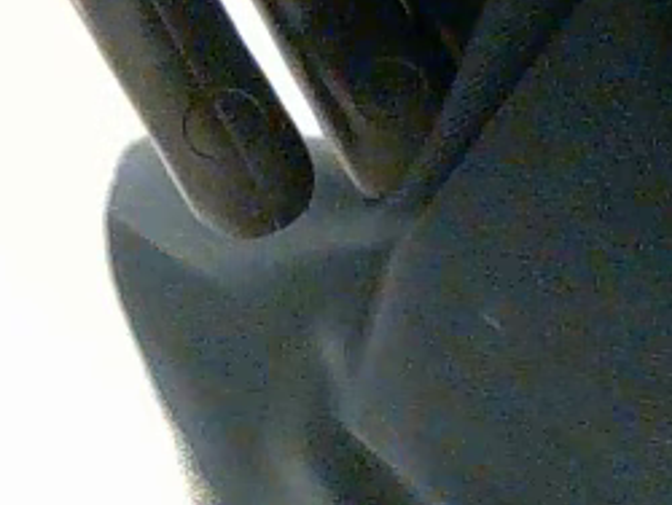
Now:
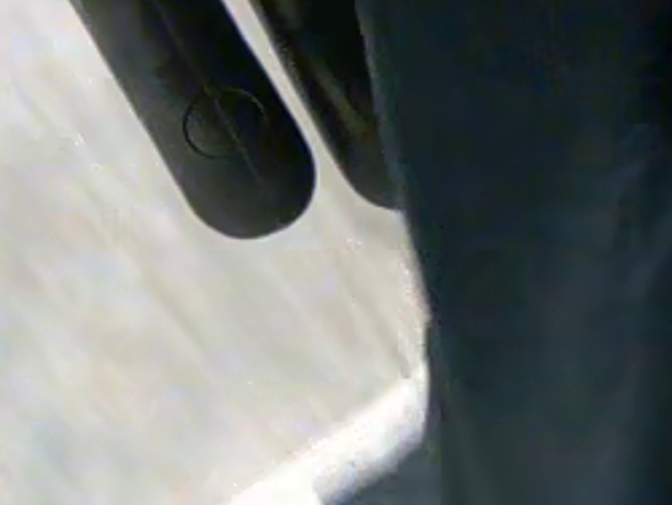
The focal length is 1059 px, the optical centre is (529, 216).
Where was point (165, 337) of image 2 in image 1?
out of view
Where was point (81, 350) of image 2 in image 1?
out of view
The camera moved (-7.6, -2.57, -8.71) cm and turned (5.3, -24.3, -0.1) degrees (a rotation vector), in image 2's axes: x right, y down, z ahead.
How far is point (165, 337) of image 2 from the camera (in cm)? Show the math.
In image 1: out of view, so can't triangulate
Depth ≈ 62.6 cm
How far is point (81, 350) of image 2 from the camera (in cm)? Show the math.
In image 1: out of view, so can't triangulate
Depth ≈ 60.5 cm
